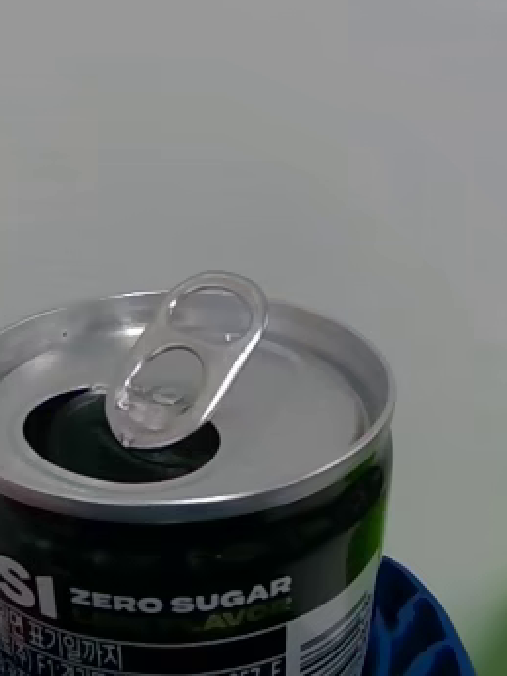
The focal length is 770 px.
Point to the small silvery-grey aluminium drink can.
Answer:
[167,602]

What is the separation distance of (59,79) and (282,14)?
0.055 m

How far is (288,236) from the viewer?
0.201 m

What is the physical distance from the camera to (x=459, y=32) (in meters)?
0.201

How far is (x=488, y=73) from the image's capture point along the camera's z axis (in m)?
0.211

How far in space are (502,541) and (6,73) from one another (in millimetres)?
243

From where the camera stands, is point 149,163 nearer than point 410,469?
Yes

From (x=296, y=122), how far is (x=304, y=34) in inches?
0.81

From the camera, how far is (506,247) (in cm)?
23.9

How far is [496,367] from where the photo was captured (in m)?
0.258

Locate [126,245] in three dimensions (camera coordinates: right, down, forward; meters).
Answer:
(-0.030, -0.022, 0.181)

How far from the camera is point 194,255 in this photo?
0.625 feet

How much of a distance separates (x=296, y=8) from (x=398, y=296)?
0.286 ft

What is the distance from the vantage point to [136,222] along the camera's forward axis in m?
0.180

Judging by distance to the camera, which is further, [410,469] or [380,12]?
[410,469]

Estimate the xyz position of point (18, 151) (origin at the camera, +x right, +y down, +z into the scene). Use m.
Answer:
(-0.050, -0.040, 0.160)

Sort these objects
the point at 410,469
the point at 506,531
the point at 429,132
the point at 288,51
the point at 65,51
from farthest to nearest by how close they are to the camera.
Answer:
the point at 506,531, the point at 410,469, the point at 429,132, the point at 288,51, the point at 65,51

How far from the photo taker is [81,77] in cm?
16.1
